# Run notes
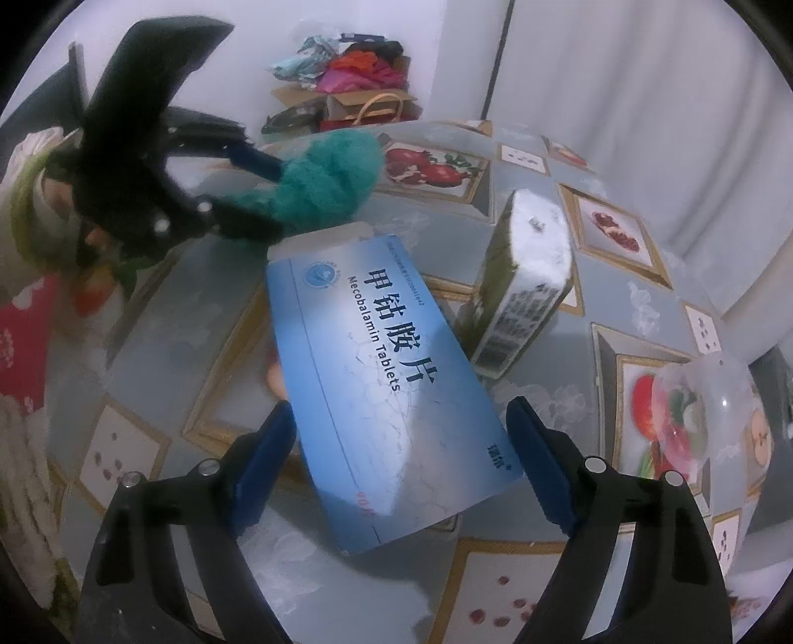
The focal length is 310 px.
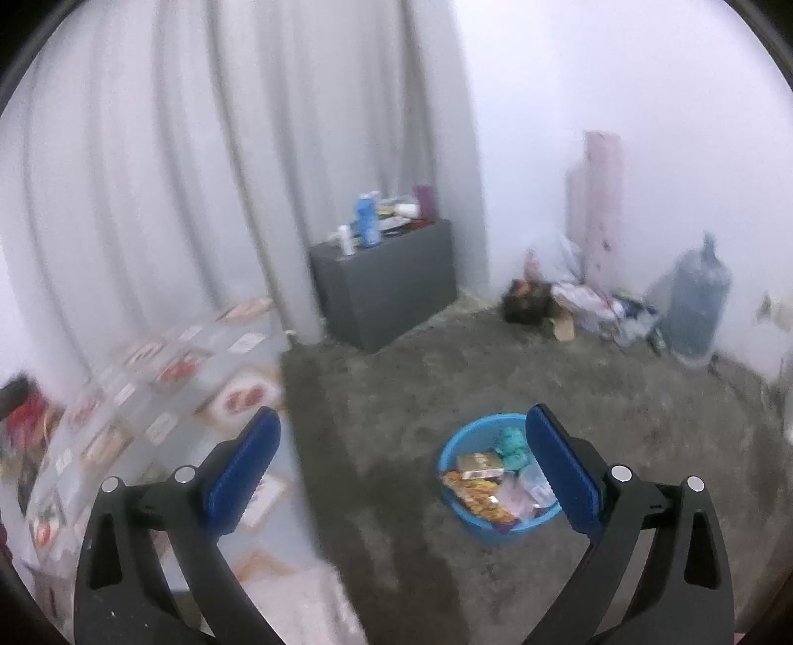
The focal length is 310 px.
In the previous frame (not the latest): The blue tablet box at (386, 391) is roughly seven centimetres across.
